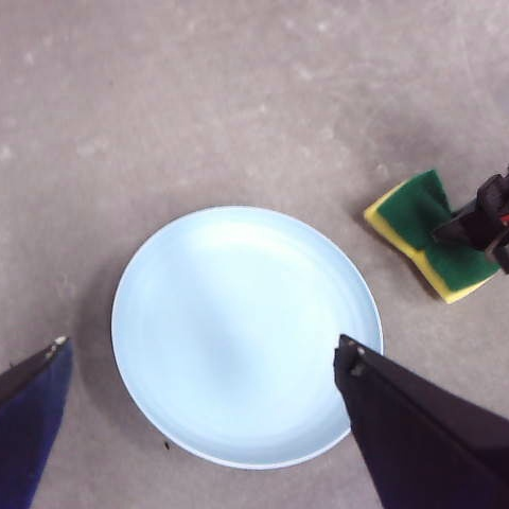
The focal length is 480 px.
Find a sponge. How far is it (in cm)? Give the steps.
Pixel: (406, 214)
Edges: (395, 187), (466, 294)
Size in the image = √((466 − 395)² + (294 − 187)²) = 128 px
Actual size ≈ 10.8 cm
Depth = focal length × actual size ÷ size in the image = 480 × 10.8 ÷ 128 = 40.5 cm
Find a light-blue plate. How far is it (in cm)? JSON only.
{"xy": [234, 304], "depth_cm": 38.9}
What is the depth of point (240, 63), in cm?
53.8
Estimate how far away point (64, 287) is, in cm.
38.4
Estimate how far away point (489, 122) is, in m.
0.533
